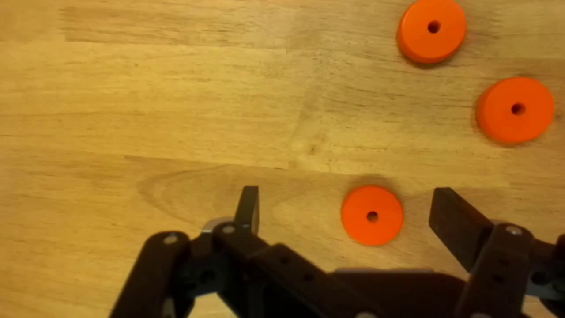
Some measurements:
Q: Planning a pinch grasp: is the orange disc near (372,232) narrower than the 0.6 inches finger gap?
A: nope
